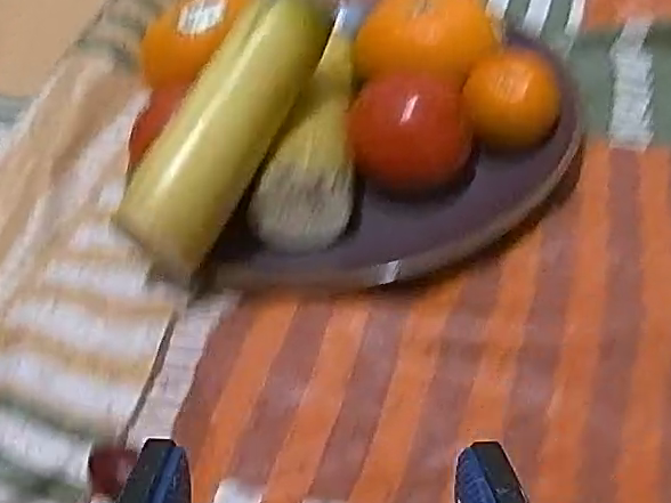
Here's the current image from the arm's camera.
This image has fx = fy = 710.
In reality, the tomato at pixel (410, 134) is 4 cm wide.
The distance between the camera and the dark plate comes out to 24 cm.
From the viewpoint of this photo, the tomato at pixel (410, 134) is 24 cm away.
